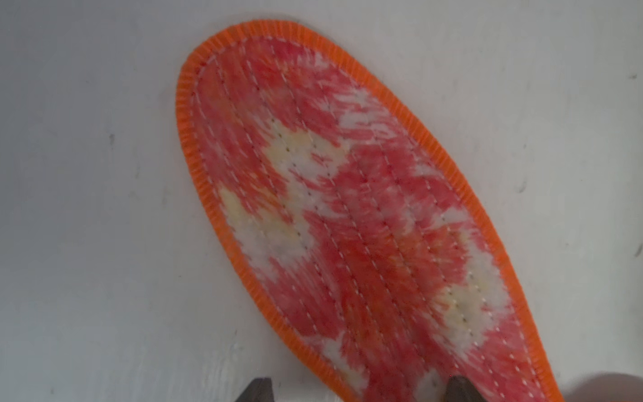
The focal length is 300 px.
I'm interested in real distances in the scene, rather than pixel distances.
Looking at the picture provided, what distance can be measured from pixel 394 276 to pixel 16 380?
0.141 m

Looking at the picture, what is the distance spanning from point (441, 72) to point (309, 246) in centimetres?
7.6

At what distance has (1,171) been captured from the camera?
0.112 meters

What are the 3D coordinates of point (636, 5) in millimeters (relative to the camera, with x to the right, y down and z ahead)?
(119, -70, 109)

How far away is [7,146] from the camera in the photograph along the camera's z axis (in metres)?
0.111

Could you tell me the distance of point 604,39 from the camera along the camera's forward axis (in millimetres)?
109

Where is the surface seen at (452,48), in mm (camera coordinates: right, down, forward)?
(49, -52, 110)

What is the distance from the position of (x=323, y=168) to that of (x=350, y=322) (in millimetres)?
52

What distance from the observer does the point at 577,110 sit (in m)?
0.109

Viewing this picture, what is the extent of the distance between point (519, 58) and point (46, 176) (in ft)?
0.571

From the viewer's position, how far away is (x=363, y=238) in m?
0.104

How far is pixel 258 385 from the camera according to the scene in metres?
0.083

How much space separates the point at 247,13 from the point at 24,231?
10.6 cm

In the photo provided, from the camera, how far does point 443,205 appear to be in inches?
3.95

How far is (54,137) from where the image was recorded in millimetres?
111

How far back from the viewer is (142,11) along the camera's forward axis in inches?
4.30

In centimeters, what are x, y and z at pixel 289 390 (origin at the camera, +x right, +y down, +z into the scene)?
(-1.2, 7.0, 11.9)

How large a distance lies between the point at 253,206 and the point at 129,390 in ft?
0.268
